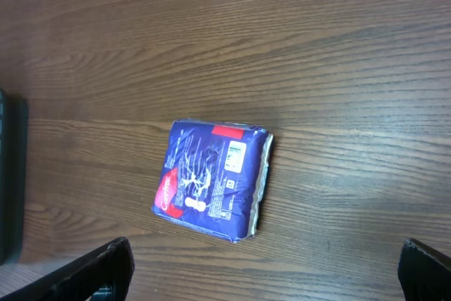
### How far must you still advance to be level with the purple pack, in cm? Number only.
18.4

### In the photo, does the purple pack appear to the left of the hand?
yep

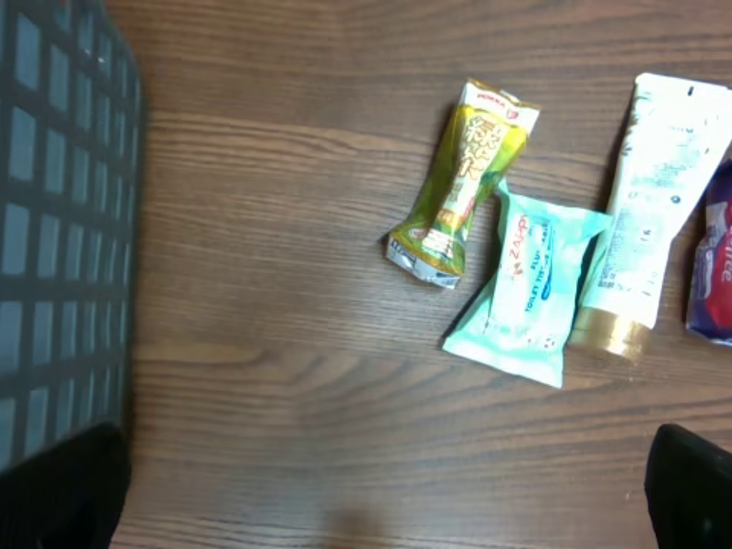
### How far must you still advance to be level with the green packet seen at (510,334), in cm? Number only.
20.7

### In the photo, does the tube seen at (687,113) appear to the left of the hand?
nope

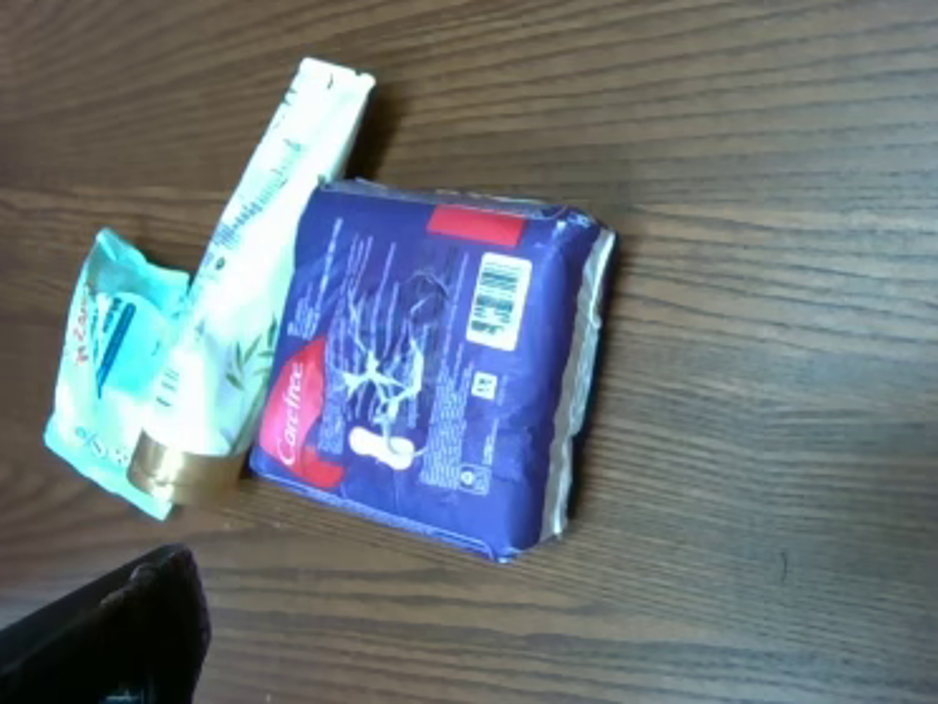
### How far must you still advance to be level with the purple pack, in cm? Number only.
19.7

### In the photo, does the teal packet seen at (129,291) appear to the left of the hand?
yep

